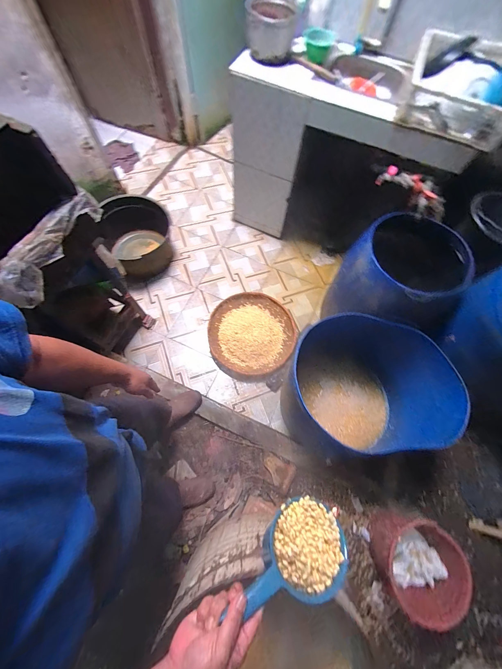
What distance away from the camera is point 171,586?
1.020 m

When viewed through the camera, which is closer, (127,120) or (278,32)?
(278,32)

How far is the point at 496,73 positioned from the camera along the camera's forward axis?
3.068 ft

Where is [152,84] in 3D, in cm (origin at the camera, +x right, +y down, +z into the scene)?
(-71.0, -180.2, 181.0)

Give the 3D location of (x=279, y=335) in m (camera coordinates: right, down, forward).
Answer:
(0.180, 0.009, 1.608)

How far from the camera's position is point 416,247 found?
140.9 cm

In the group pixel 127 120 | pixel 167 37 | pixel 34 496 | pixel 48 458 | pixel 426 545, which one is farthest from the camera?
pixel 127 120

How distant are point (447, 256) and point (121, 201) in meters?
1.929

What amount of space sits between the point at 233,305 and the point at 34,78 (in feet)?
4.309

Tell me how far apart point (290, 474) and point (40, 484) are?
1165mm

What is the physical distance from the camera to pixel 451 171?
1.094 meters

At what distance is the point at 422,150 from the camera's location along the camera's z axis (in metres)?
1.098

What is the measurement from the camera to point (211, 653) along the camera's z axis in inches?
12.62

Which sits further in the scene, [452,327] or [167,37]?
[167,37]

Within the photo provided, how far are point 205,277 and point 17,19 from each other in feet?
4.099

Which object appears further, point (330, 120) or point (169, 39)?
point (169, 39)

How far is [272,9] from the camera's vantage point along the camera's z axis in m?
1.157

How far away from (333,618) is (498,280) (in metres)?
1.331

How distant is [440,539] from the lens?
0.979 meters

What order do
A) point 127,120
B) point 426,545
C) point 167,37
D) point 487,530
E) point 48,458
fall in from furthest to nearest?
point 127,120
point 167,37
point 487,530
point 426,545
point 48,458

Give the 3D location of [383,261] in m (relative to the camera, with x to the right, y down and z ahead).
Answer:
(0.809, -0.444, 1.534)

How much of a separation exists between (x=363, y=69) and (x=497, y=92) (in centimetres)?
63.2

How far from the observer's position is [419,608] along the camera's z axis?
0.919 m
